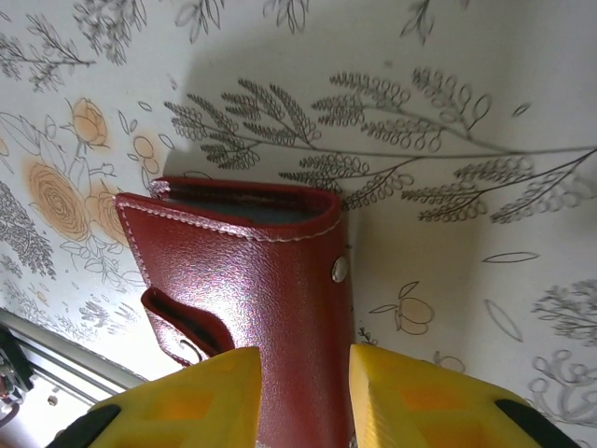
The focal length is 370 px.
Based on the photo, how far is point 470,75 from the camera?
7.0 centimetres

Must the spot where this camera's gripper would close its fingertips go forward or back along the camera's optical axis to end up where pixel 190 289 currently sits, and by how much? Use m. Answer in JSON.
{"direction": "forward", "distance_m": 0.021}

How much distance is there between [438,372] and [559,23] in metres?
0.067

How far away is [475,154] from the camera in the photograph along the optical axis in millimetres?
76

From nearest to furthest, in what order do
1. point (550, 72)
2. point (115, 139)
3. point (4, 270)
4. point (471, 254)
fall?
point (550, 72) → point (471, 254) → point (115, 139) → point (4, 270)

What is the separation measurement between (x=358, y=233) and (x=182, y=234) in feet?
0.162

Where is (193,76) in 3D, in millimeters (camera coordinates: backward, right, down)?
(-100, -30, -41)

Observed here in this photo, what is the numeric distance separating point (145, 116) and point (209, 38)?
0.121 ft

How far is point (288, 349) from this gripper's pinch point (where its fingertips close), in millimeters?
10

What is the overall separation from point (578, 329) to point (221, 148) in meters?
0.102

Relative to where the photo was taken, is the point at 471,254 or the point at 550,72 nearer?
the point at 550,72

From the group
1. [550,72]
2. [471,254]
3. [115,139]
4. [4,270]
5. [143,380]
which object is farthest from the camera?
[4,270]

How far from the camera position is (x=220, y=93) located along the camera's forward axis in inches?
3.87

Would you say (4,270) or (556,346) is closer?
(556,346)

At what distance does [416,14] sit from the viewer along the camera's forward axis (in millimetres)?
70

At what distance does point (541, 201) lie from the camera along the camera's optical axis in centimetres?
7.5

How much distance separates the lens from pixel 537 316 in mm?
87

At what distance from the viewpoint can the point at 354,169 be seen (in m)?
0.091

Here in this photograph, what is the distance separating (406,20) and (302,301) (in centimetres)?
6.7

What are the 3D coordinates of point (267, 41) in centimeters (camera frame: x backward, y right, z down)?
(-8.6, -0.8, -4.3)

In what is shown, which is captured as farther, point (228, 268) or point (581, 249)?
point (228, 268)

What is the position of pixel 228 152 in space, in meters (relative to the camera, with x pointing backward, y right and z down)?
(-0.107, -0.021, -0.021)

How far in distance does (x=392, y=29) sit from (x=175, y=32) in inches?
2.27

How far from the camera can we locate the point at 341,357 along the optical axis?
106 mm

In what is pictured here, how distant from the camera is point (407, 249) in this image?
94 millimetres

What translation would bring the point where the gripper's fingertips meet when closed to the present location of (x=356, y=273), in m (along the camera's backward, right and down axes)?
(-0.012, 0.015, -0.021)

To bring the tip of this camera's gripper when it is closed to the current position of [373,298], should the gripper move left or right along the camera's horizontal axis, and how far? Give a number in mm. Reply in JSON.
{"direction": "right", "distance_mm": 20}
